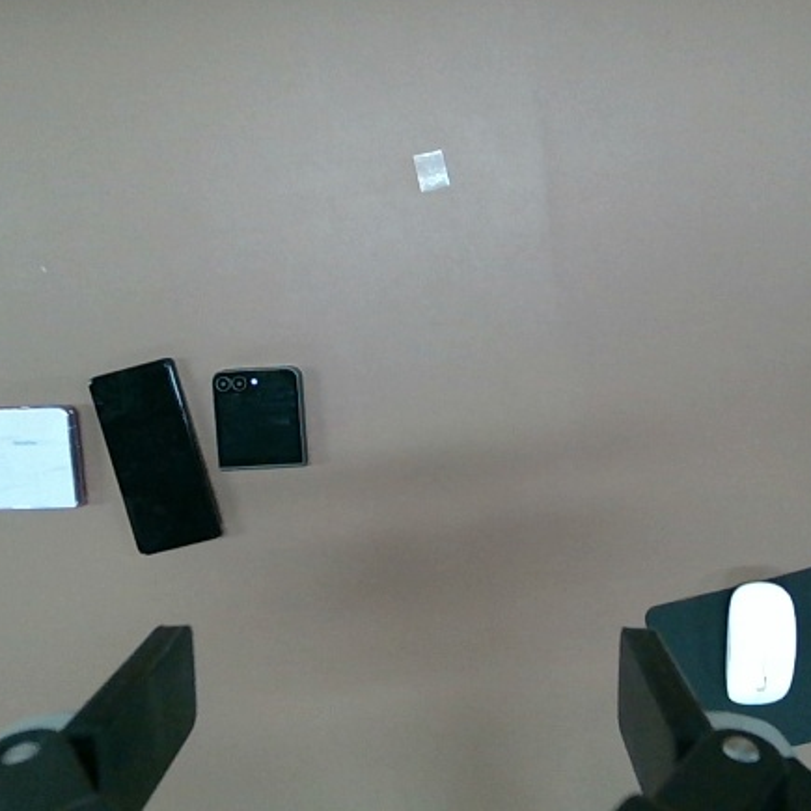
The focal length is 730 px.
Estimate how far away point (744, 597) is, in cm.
62.5
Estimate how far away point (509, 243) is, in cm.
59.7
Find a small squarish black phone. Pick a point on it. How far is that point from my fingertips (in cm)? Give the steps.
Where the fingertips would meet: at (407, 644), depth ≈ 16.4 cm
Small squarish black phone: at (258, 401), depth ≈ 60.5 cm
Ahead = object depth − fingertip depth = 60.5 − 16.4 = 44.1 cm
Right of the fingertips ≈ -15.3 cm
Down from the fingertips ≈ -3.7 cm
Straight-line distance = √(ahead² + right² + down²) = √(44.1² + (-15.3)² + (-3.7)²) = 46.8 cm
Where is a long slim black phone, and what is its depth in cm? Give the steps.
Position in the image: (142, 411)
Opposite edges: (129, 368), (182, 545)
Apparent size = √((182 − 129)² + (545 − 368)²) = 185 px
Real size ≈ 15.7 cm
Distance from the camera = focal length × real size / apparent size = 730 × 15.7 / 185 = 62.0 cm
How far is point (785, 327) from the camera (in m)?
0.611
